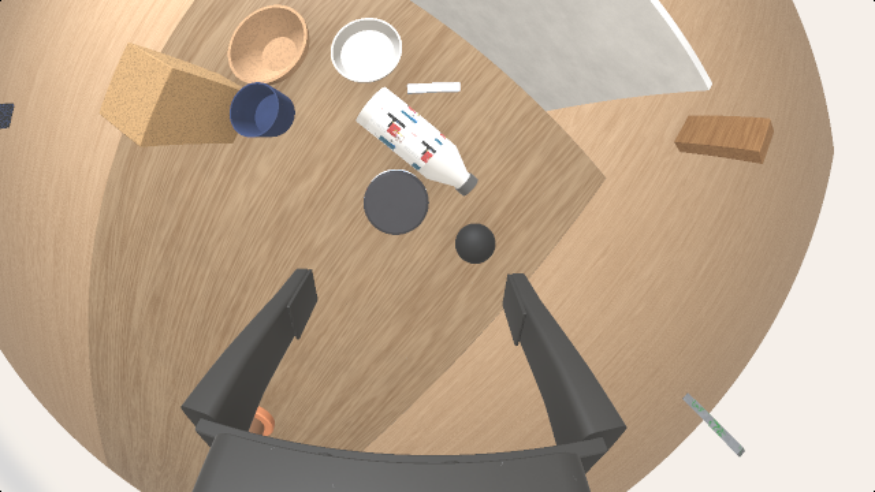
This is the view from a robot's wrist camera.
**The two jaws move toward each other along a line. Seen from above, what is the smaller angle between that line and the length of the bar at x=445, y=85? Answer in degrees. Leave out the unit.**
6

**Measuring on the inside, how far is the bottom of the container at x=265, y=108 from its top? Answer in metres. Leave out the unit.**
0.069

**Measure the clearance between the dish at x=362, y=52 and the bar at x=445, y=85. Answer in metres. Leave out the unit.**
0.027

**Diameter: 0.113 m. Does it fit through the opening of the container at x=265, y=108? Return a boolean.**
False

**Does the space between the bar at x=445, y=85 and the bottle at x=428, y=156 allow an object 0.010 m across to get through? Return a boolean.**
True

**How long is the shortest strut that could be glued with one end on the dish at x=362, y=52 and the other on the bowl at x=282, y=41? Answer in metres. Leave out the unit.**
0.029

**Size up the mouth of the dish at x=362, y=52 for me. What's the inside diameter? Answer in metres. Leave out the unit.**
0.086

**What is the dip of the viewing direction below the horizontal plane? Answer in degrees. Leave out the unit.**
71

